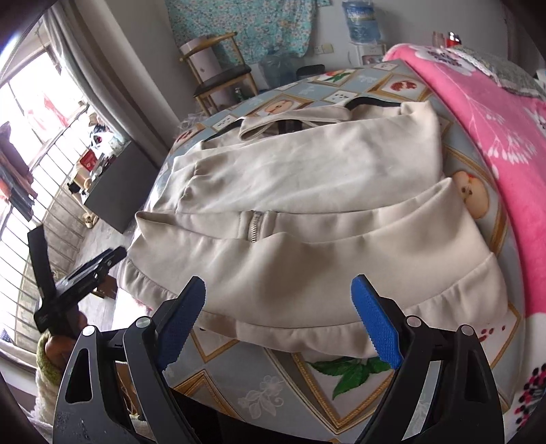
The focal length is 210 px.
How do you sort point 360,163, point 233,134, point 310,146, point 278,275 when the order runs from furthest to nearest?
1. point 233,134
2. point 310,146
3. point 360,163
4. point 278,275

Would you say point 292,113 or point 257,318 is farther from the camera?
point 292,113

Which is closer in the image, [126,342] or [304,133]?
[126,342]

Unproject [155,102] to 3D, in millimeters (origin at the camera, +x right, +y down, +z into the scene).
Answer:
(-958, -946, 1221)

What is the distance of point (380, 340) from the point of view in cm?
7.0

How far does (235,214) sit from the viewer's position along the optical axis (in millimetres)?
241

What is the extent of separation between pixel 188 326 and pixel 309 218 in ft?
0.50

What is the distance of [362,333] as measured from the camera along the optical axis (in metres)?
0.14

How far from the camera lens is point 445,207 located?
148 mm

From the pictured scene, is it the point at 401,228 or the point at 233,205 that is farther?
the point at 233,205

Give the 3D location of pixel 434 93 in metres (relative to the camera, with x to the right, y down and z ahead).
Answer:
(0.314, -0.262, 0.269)

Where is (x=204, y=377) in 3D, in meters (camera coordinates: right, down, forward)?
(-0.078, 0.162, 0.169)

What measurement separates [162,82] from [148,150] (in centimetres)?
55.2

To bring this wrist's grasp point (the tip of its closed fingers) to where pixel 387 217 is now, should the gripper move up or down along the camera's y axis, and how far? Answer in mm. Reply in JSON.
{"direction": "up", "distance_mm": 43}

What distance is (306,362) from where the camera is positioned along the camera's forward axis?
155 mm

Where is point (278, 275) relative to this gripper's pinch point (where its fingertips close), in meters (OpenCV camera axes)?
(-0.001, 0.009, 0.054)

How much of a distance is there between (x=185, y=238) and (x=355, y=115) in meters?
0.32

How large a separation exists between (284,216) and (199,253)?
0.11 metres

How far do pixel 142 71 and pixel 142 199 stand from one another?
984mm

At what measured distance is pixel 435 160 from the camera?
0.606 ft

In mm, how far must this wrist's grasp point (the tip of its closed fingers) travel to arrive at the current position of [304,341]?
63

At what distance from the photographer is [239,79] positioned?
103.9cm

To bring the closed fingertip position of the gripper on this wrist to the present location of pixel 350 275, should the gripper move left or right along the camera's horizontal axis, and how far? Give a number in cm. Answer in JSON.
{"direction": "right", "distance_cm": 5.9}

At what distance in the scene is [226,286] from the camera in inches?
7.48

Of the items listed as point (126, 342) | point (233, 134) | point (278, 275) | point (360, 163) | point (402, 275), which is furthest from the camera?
point (233, 134)

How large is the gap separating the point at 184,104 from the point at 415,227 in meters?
1.81

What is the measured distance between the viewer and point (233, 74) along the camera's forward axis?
1036mm
